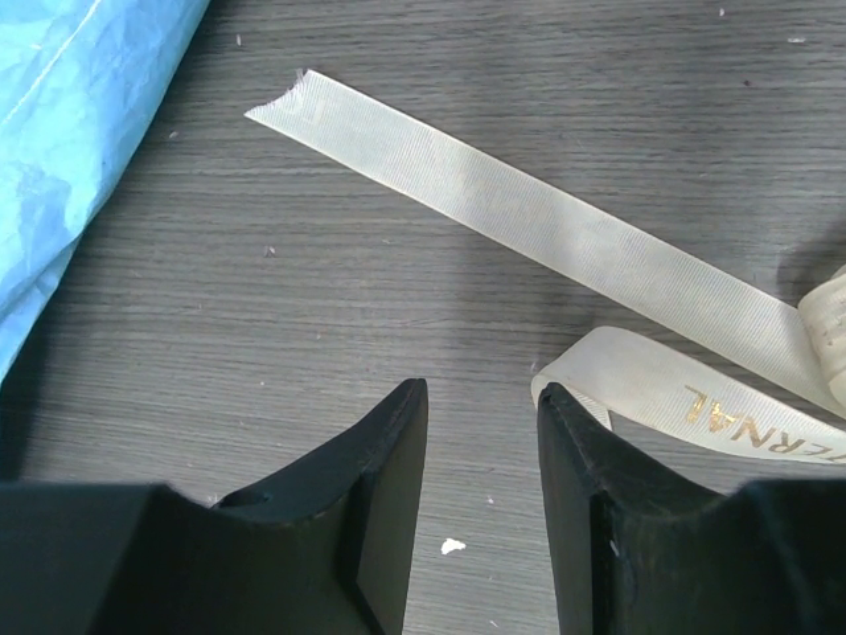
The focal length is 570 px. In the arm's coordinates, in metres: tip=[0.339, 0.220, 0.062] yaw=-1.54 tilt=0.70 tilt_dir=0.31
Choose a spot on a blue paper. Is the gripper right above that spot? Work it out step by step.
Blue paper: at (54, 66)
Going straight down, the gripper lands at: (512, 348)
Offset right in the picture ~ -0.119 m
Offset up in the picture ~ 0.086 m
Picture right, in the arm's axes = (cos(yaw), sin(yaw)) = (cos(-1.54), sin(-1.54)) = (0.031, -1.000)
Picture up, in the arm's axes = (-sin(yaw), cos(yaw)) = (1.000, 0.031)
Move = offset right * picture right + offset up * picture up = -0.119 * (0.031, -1.000) + 0.086 * (1.000, 0.031) = (0.082, 0.122) m
Target = tip + move = (0.339, 0.220) + (0.082, 0.122) = (0.421, 0.342) m
Length of the move = sqrt(0.082**2 + 0.122**2) = 0.147 m
Lined up (within 0.02 m)? 0.147 >= 0.02, so no
